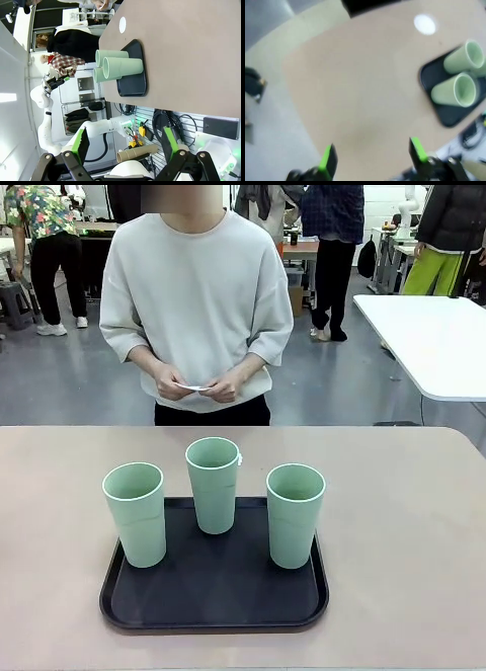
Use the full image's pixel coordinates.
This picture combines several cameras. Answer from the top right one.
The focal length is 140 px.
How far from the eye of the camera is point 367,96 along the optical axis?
45.3 centimetres

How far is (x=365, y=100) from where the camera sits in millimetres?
453

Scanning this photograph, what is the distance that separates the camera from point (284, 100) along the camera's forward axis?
4.343ft

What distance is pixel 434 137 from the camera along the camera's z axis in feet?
1.440

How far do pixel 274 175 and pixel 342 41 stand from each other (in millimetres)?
1849

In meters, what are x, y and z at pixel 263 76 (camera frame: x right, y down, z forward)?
(-1.240, -0.203, 1.349)

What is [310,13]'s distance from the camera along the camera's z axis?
54.95 inches

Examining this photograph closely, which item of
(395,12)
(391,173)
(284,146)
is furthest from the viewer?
(284,146)

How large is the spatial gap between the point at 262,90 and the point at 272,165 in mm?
952

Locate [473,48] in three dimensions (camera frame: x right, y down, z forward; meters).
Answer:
(0.357, -0.145, 0.333)

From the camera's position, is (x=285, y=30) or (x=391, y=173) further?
(x=285, y=30)

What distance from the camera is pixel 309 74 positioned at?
0.459 meters

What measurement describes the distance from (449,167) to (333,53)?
1.531 feet

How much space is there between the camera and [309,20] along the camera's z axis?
1390mm

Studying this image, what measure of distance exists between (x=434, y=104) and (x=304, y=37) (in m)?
1.475

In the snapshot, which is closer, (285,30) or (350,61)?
(350,61)

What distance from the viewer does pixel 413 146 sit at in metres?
0.114
